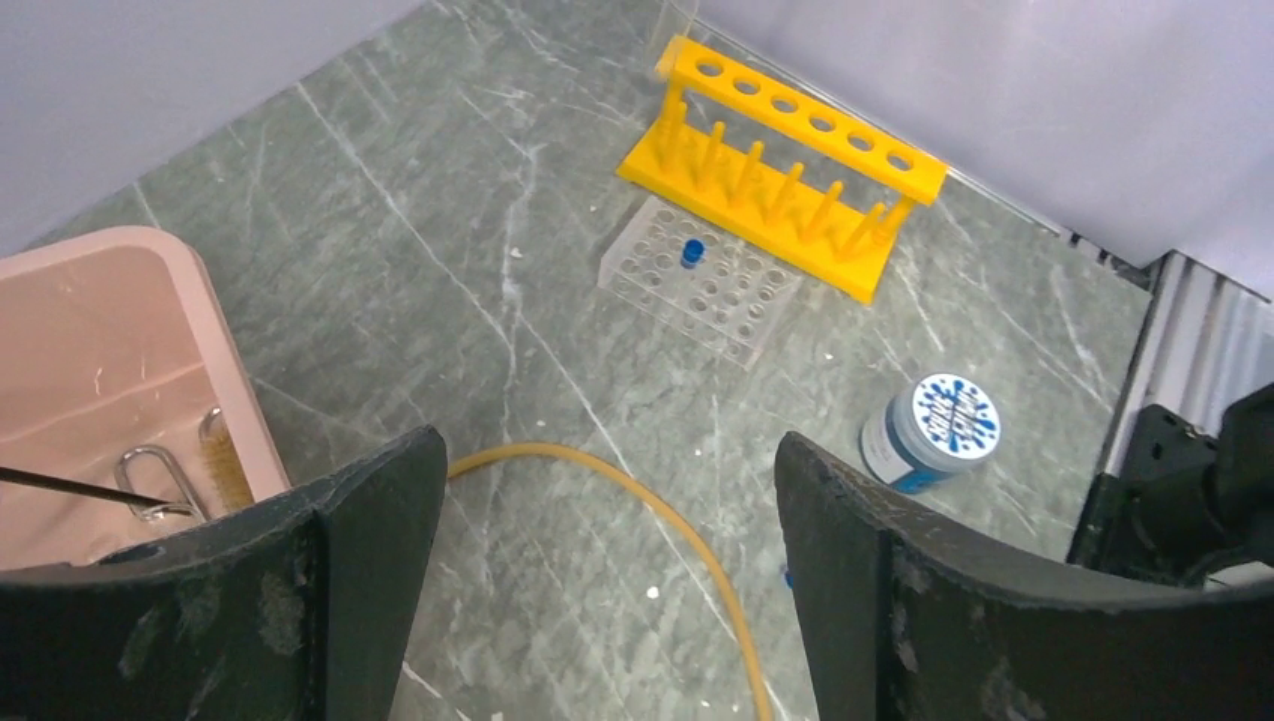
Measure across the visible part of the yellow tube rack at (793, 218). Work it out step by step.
Physical size ≈ 11.4 cm
Edges: (744, 238), (813, 100)
Apparent size = √((813 − 744)² + (238 − 100)²) = 154 px
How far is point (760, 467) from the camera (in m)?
0.447
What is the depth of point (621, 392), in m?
0.457
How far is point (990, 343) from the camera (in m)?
0.526
